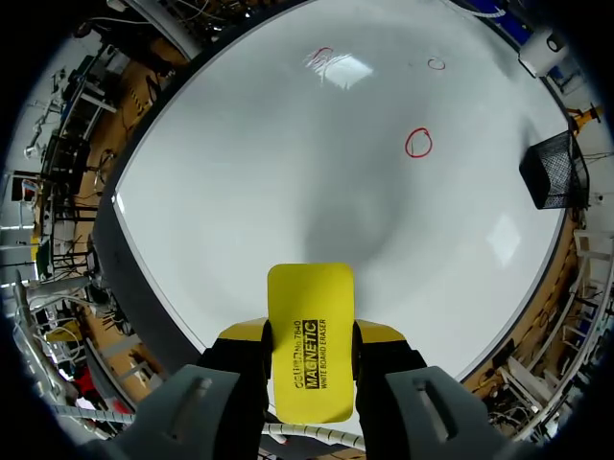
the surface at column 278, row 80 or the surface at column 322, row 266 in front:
the surface at column 322, row 266
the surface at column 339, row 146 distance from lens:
7 in
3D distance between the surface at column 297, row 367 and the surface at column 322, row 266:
2 in
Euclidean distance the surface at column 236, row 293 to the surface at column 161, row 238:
5 in
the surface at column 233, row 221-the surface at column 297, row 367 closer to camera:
the surface at column 297, row 367
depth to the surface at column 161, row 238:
8 in
